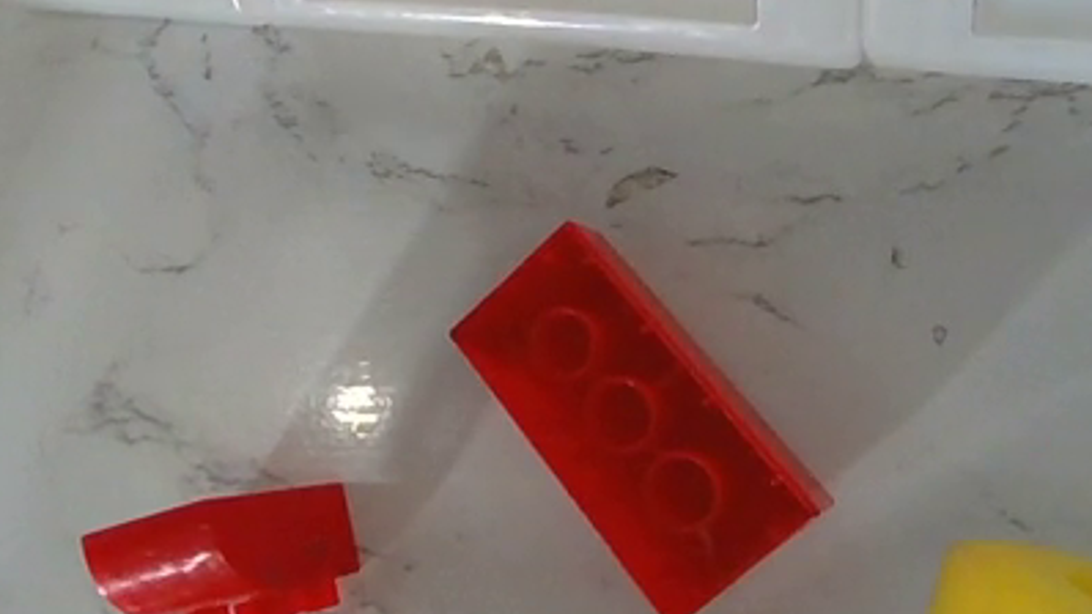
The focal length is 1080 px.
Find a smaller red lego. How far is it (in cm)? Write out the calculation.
Pixel: (262, 557)
Edges: (101, 593), (353, 536)
Size in pixels = √((353 - 101)² + (593 - 536)²) = 258 px
Real size ≈ 5.2 cm
Depth = focal length · real size / size in pixels = 1080 · 5.2 / 258 = 21.8 cm
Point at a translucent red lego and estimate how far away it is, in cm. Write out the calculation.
Pixel: (651, 439)
Edges: (516, 271), (753, 566)
Size in pixels = √((753 - 516)² + (566 - 271)²) = 378 px
Real size ≈ 6.3 cm
Depth = focal length · real size / size in pixels = 1080 · 6.3 / 378 = 18.0 cm
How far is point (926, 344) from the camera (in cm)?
18.4
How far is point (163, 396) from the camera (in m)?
0.264
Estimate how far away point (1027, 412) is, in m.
0.175
